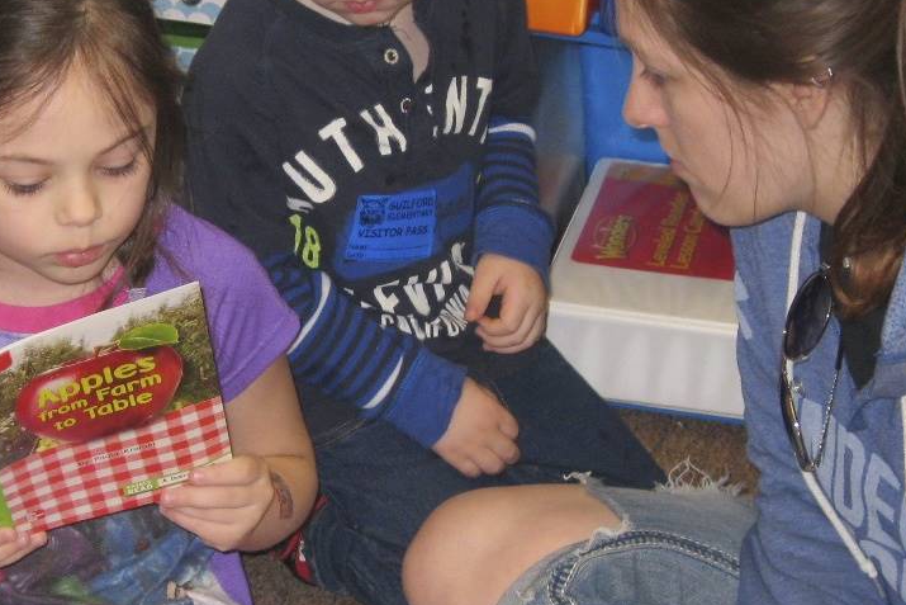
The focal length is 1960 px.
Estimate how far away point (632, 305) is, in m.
1.81
